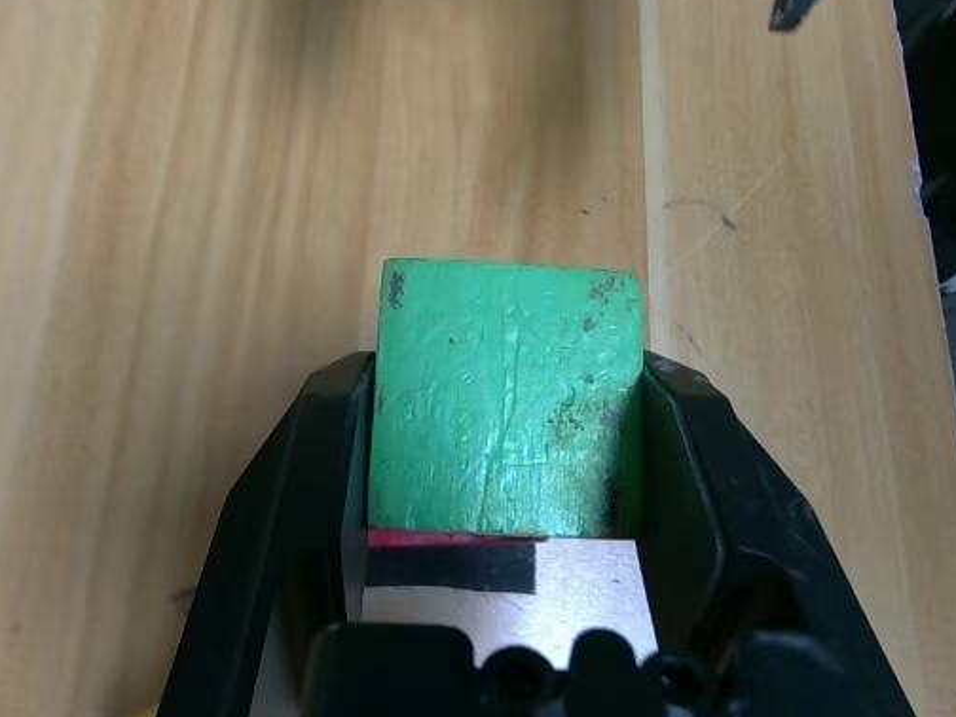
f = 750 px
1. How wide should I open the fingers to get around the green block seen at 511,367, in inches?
1.5
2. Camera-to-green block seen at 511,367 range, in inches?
4.3
